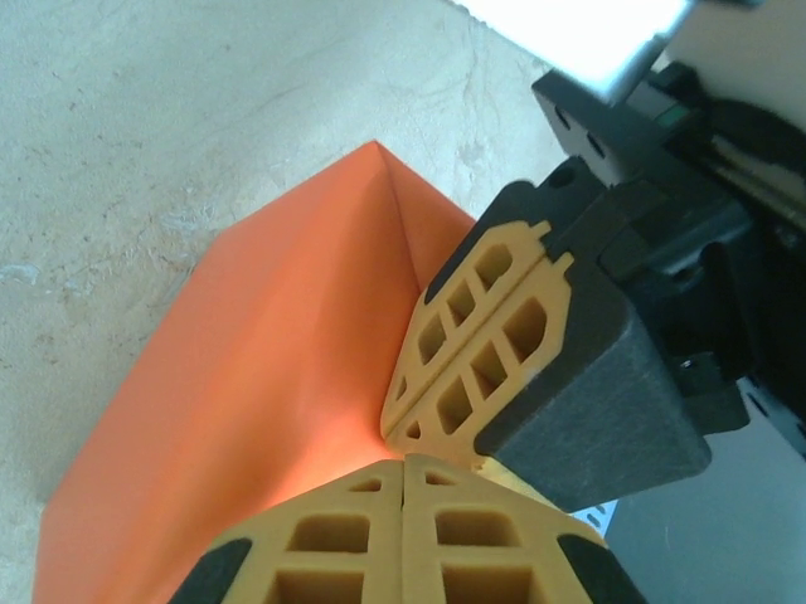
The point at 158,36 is 0 cm above the floor.
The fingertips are 18 cm off the floor.
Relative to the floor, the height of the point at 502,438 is 20 cm.
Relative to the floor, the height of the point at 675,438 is 21 cm.
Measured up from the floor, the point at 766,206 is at 23 cm.
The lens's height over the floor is 26 cm.
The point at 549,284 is 20 cm above the floor.
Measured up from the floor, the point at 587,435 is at 20 cm.
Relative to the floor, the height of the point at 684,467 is 20 cm.
